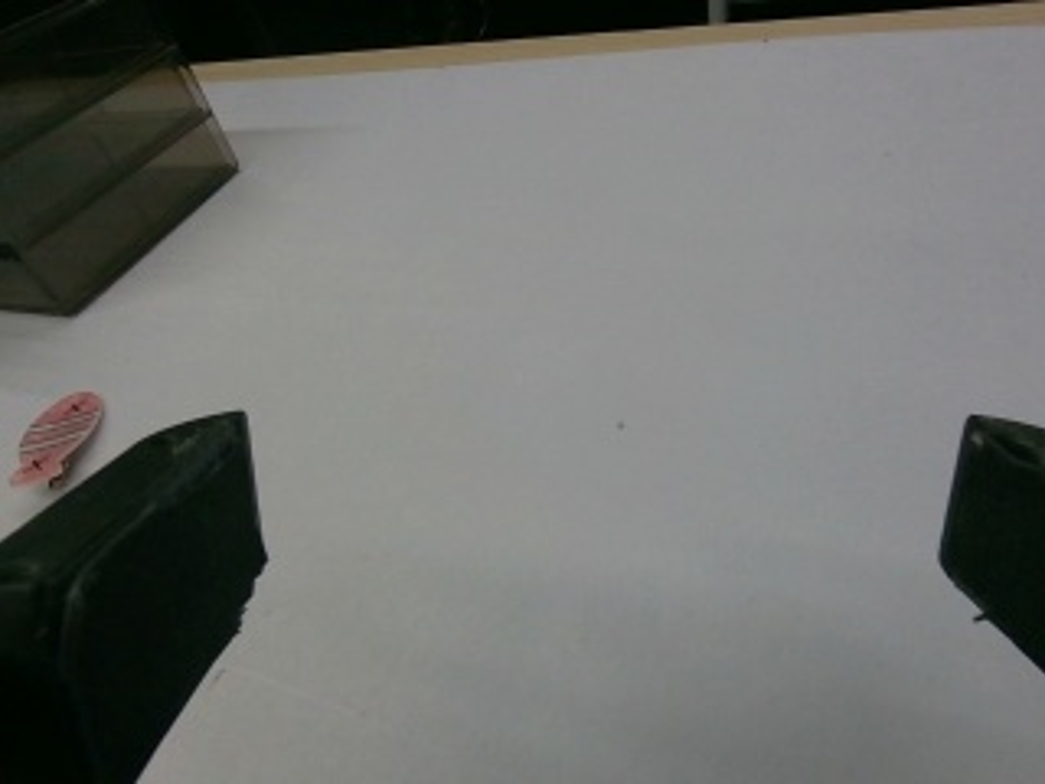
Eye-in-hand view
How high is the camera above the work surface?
155 mm
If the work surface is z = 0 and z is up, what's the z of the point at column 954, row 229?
0 mm
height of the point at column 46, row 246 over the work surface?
32 mm
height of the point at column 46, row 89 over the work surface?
80 mm
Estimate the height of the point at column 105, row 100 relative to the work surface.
65 mm
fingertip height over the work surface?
71 mm
